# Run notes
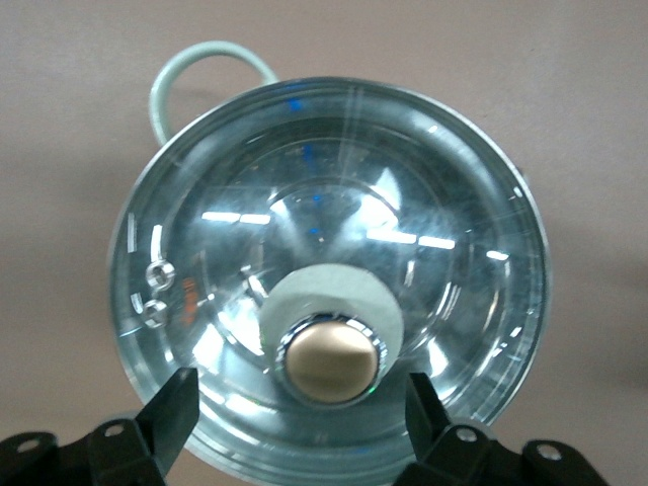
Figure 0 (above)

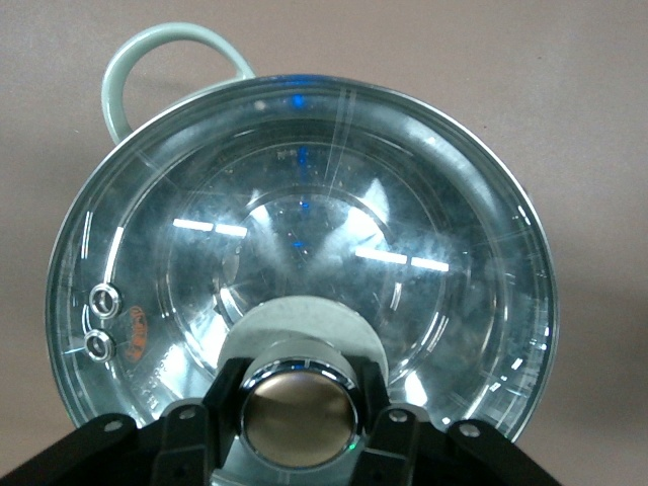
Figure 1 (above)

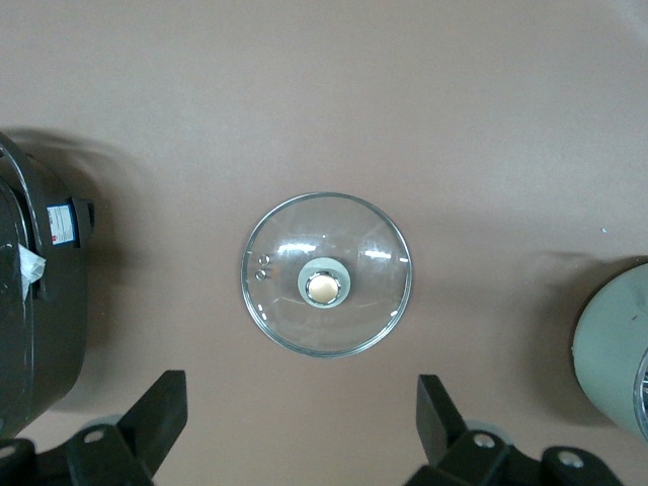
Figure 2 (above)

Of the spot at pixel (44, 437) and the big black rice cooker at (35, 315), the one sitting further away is the spot at pixel (44, 437).
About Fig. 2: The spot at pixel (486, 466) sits 9.5 cm from the camera.
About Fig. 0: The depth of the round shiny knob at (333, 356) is 15.5 cm.
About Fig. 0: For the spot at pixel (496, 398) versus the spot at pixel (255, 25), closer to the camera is the spot at pixel (496, 398).
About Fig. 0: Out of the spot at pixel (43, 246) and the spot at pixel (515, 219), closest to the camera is the spot at pixel (515, 219).
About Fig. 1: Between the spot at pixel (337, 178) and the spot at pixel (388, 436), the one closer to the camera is the spot at pixel (388, 436).
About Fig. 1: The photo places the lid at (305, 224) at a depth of 21.1 cm.
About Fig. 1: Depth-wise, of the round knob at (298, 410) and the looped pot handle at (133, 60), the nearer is the round knob.
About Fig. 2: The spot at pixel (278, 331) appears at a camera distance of 57.6 cm.
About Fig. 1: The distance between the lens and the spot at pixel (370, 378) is 14.3 cm.
